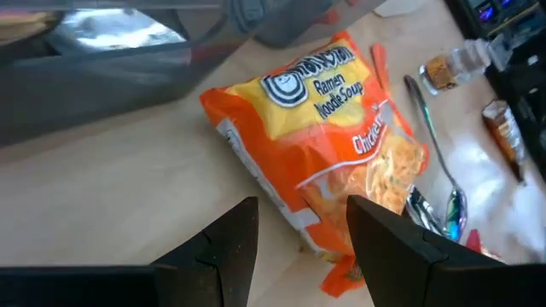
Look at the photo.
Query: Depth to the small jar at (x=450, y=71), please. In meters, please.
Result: 0.288 m
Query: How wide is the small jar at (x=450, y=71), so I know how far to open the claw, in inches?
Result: 1.3 in
